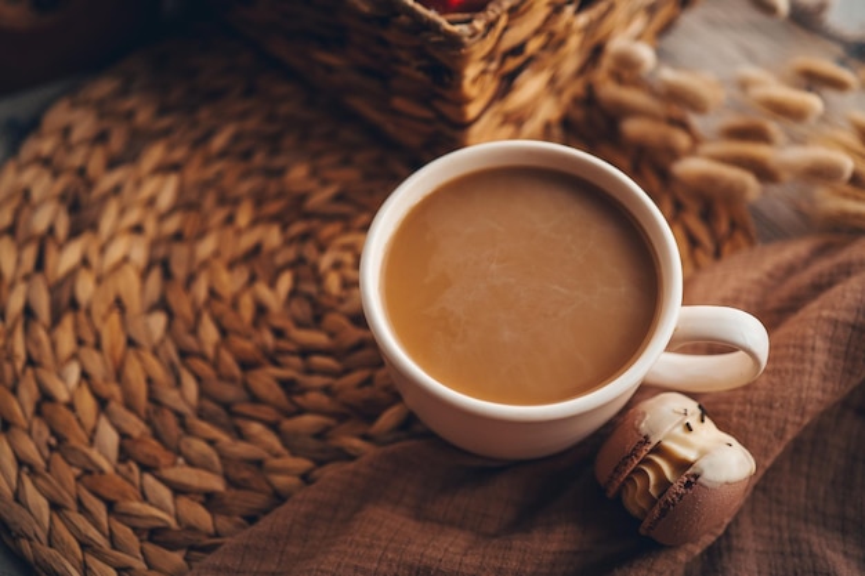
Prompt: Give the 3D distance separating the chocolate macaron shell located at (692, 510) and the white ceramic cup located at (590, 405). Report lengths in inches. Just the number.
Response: 2

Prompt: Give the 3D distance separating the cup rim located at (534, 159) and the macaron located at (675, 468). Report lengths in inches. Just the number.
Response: 4

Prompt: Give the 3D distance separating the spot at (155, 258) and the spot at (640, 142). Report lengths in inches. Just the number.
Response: 7

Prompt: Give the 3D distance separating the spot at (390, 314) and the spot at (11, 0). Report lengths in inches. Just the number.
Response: 8

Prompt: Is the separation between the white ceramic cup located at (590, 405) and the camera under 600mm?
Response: yes

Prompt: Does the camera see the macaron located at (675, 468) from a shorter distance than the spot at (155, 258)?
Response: yes

